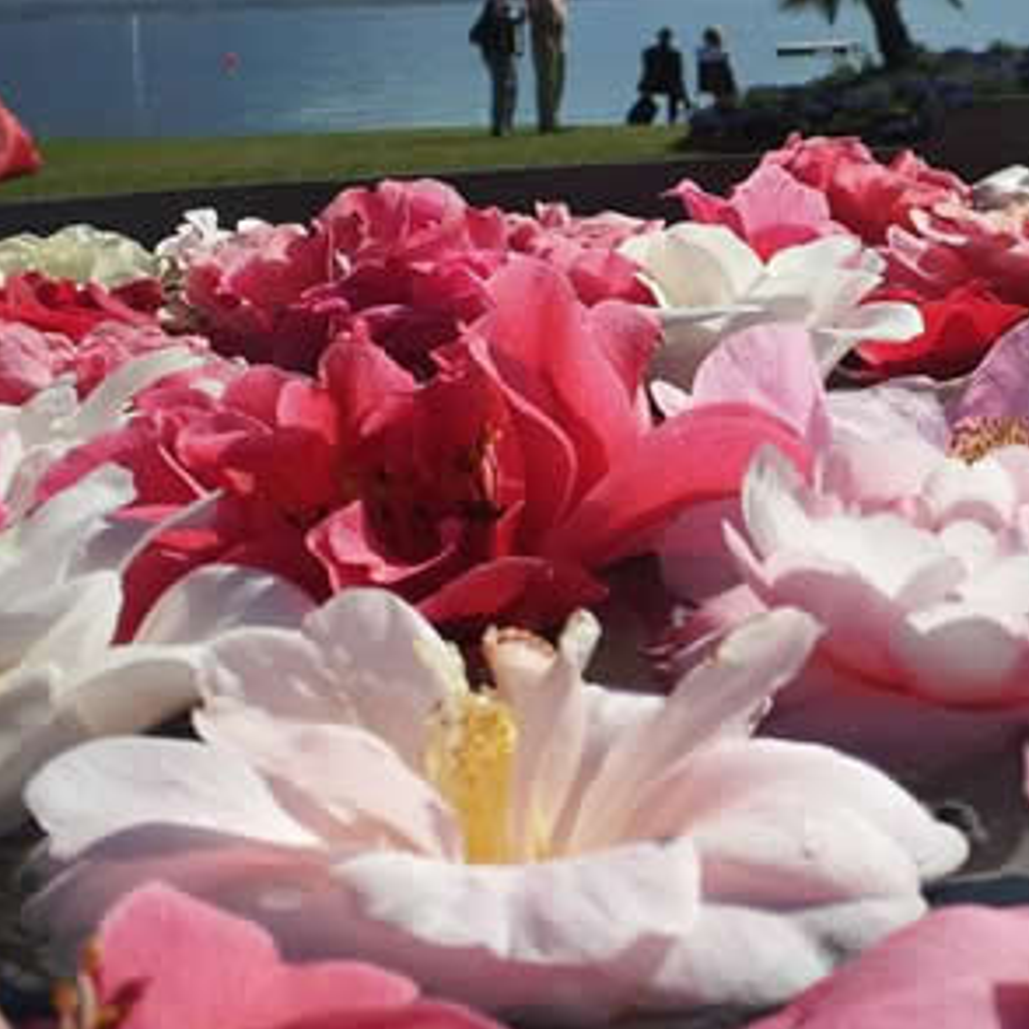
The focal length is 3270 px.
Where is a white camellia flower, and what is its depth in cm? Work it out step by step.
Location: (505, 820)
Edges: (36, 778), (960, 855)
Size in pixels = sqrt((960 - 36)^2 + (855 - 778)^2) = 927 px
True size ≈ 9.6 cm
Depth = focal length * true size / size in pixels = 3270 * 9.6 / 927 = 33.9 cm
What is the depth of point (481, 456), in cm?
35.0
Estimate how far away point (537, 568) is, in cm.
34.8
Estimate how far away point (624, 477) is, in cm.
35.0
